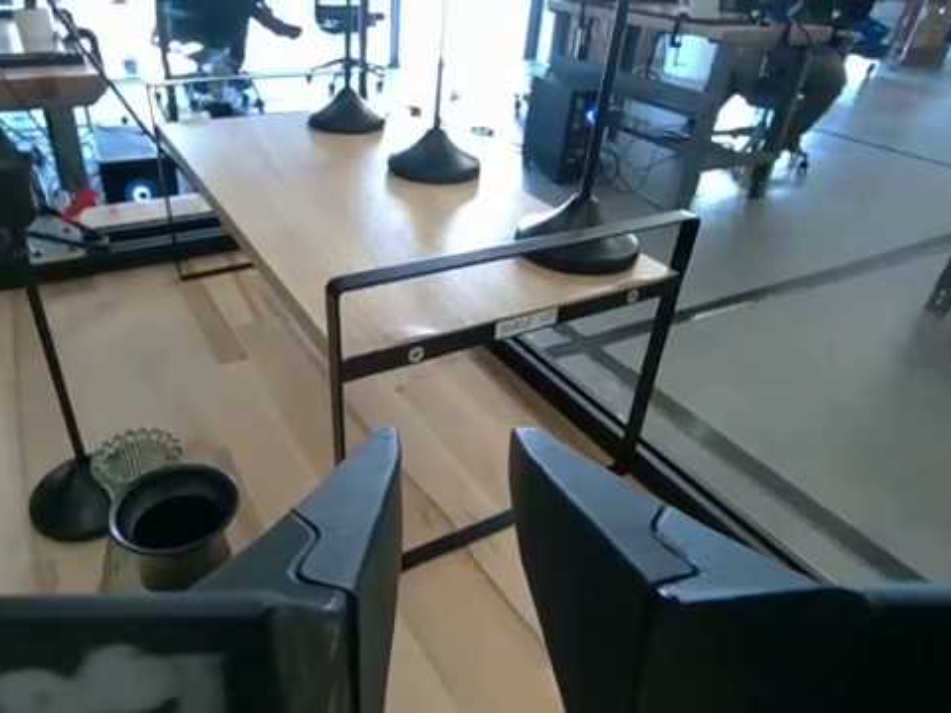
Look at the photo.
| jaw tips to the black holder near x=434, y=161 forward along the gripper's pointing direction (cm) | 38 |
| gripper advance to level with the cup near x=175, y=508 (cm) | 5 |
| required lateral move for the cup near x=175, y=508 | left |
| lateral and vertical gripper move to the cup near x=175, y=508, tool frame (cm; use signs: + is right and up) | [-7, -5] |
